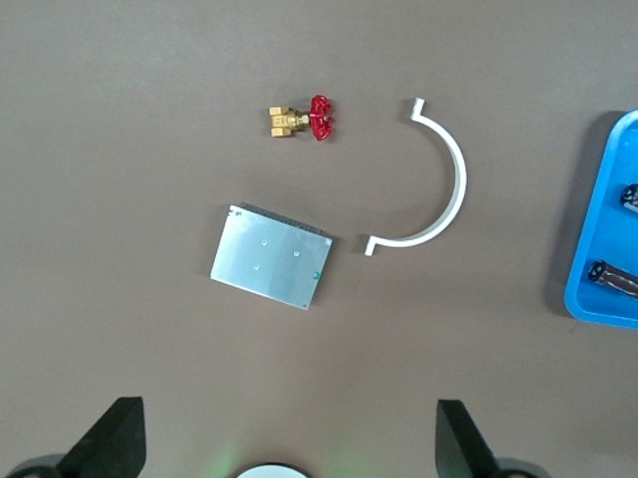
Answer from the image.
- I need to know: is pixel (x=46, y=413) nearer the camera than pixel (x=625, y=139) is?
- no
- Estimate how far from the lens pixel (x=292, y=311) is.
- 66.7 cm
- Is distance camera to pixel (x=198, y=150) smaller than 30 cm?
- no
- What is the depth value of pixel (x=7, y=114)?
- 62.2 cm
